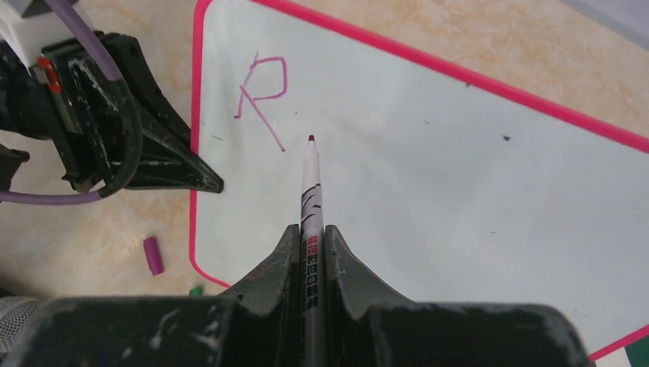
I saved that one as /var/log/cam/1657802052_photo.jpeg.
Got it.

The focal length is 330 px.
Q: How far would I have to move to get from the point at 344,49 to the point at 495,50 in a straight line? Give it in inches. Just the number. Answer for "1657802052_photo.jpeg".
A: 12.7
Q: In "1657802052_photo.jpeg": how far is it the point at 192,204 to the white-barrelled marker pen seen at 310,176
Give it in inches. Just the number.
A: 6.5
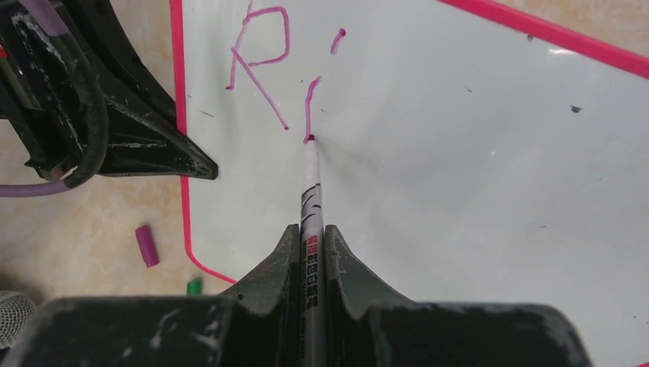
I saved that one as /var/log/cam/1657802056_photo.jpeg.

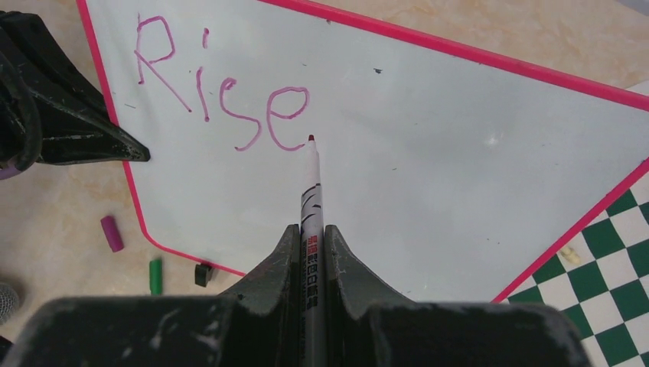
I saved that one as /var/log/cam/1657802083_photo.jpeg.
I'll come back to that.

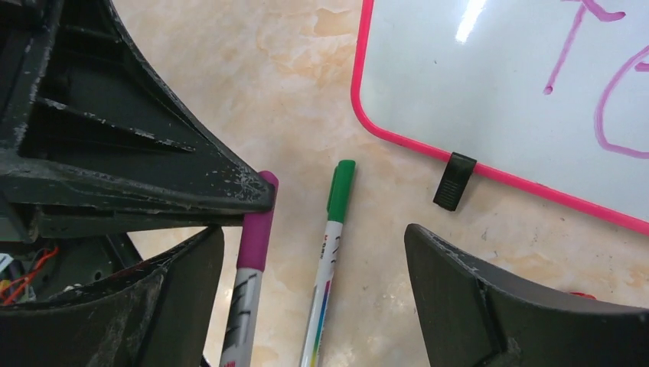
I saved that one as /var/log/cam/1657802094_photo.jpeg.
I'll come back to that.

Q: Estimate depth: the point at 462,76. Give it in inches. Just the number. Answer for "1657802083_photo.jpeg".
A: 7.0
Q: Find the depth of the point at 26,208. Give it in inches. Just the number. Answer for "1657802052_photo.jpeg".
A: 14.6
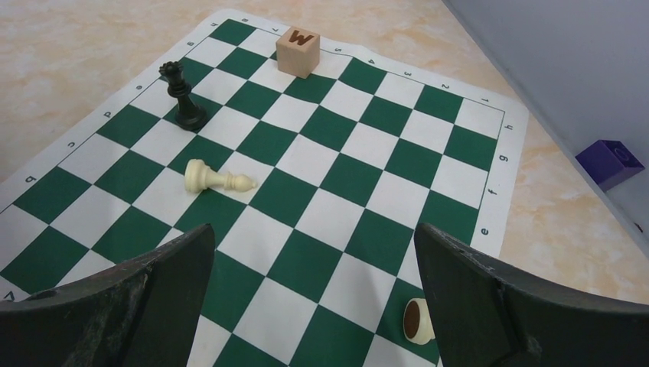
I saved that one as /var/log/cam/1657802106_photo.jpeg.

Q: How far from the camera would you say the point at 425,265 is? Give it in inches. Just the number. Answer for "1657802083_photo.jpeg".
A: 11.2
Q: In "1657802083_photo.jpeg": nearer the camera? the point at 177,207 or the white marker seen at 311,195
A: white marker seen at 311,195
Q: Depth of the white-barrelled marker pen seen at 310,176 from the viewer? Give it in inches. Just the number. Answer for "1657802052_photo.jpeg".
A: 6.3
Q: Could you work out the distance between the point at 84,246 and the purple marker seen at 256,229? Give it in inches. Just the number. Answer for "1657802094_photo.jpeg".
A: 9.0
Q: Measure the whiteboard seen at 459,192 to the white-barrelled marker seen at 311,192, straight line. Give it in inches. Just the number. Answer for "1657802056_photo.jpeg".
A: 3.3
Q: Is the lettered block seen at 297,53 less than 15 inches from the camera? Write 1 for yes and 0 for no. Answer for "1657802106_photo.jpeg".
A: 1
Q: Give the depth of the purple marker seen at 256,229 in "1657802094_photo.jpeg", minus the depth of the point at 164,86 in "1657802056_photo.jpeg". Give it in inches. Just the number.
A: -8.6
